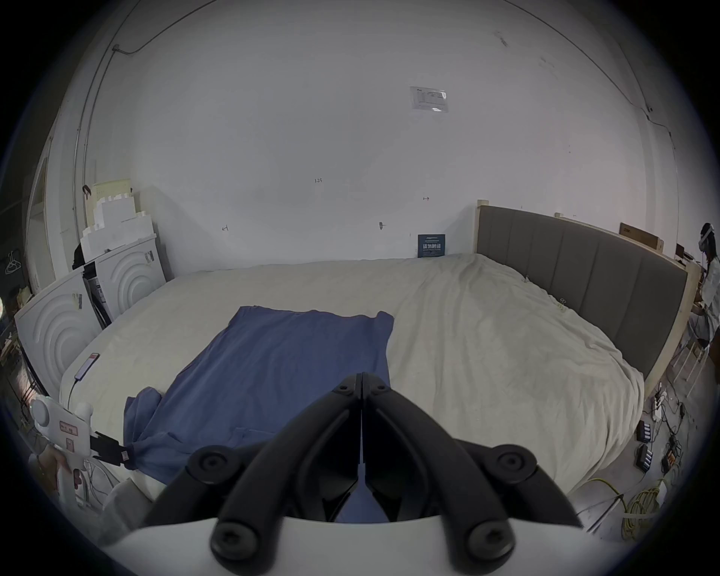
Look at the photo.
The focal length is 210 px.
- depth of the spot at column 353, row 258: 125.6 cm
- the spot at column 263, row 360 camera distance: 44.7 cm
- point-to-point distance the spot at column 267, row 169–the spot at column 353, row 258: 74.6 cm
- farther object (the spot at column 464, row 393 | the spot at column 354, row 278): The spot at column 354, row 278
- the spot at column 263, row 360 ↔ the spot at column 503, row 381 distance: 52.7 cm
